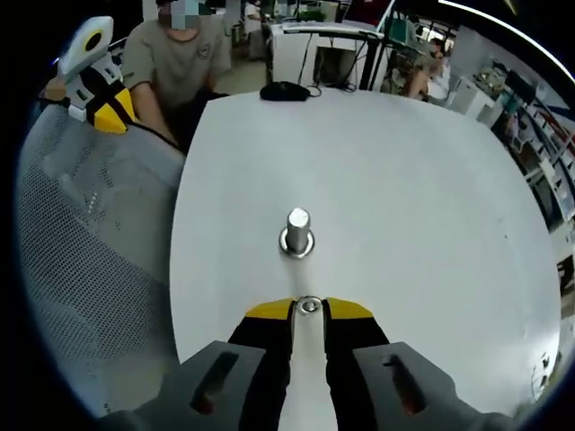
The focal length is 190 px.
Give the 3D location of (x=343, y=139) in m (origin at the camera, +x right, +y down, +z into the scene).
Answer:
(0.077, -0.133, 0.307)

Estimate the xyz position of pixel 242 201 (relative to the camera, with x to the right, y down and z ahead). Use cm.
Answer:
(-7.5, -1.9, 23.9)

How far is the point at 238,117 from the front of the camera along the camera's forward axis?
33.7cm

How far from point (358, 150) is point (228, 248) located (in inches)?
9.88

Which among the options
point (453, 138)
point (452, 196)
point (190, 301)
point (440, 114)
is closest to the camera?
point (190, 301)

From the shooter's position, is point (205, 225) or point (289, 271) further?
point (205, 225)

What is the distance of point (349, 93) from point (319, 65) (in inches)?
73.33

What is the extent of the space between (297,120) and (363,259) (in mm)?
274

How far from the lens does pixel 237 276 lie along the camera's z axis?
0.193 meters

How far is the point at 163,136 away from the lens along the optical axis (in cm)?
23.9

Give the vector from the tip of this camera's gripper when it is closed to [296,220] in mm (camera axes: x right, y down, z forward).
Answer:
(-13, -52, 23)

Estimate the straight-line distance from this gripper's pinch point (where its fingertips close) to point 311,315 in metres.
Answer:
0.068

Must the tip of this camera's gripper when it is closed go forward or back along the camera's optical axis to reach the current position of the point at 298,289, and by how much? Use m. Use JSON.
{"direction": "forward", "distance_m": 0.062}

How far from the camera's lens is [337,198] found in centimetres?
24.6

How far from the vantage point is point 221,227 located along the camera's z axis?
0.220m

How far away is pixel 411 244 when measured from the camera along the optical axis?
0.218 m

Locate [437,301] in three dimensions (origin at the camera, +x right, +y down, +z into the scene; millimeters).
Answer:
(180, 111, 180)

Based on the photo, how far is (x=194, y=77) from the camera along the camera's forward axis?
590 mm

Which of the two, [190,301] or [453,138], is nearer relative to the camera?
[190,301]

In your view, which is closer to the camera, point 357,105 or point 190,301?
point 190,301

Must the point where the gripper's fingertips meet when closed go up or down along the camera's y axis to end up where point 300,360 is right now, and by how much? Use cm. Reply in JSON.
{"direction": "down", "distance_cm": 9.2}

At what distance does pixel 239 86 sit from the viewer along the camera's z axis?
208.9cm

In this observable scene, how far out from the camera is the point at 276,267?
0.658 feet

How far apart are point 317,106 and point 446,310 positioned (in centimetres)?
44.1

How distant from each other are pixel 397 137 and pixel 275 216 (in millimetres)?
296

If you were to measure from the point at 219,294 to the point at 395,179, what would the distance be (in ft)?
0.963

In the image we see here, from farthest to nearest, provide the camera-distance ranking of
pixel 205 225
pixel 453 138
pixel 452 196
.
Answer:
pixel 453 138
pixel 452 196
pixel 205 225
